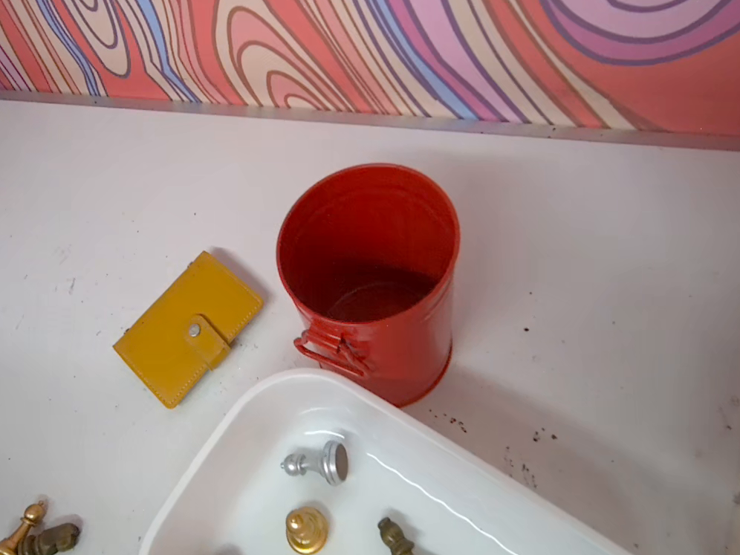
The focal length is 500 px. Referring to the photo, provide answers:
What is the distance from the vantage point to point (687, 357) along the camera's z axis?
0.34 m

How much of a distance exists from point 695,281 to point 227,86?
44.5cm

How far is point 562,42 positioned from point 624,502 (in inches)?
11.86

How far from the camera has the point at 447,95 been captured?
0.47 meters

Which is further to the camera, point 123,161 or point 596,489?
point 123,161

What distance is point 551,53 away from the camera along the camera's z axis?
421mm

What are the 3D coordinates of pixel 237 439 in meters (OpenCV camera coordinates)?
(-0.082, 0.092, 0.286)

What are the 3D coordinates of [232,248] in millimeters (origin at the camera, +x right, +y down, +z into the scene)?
(-123, -23, 427)

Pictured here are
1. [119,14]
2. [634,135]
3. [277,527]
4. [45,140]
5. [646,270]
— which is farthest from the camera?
[45,140]

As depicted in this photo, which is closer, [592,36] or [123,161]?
[592,36]

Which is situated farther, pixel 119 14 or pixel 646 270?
pixel 119 14

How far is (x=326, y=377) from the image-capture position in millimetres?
283

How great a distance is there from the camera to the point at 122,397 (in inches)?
14.27

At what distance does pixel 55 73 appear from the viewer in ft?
1.93

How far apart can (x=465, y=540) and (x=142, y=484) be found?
0.719 ft

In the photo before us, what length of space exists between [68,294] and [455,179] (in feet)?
1.17

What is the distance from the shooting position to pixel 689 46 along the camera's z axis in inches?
15.57

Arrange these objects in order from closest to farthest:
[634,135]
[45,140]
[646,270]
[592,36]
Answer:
1. [646,270]
2. [592,36]
3. [634,135]
4. [45,140]

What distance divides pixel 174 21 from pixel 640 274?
0.46 metres

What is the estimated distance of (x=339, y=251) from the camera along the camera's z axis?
33.0cm

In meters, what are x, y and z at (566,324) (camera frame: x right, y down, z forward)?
(0.127, 0.031, 0.360)

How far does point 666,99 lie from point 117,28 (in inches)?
20.00

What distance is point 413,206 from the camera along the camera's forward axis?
0.30m
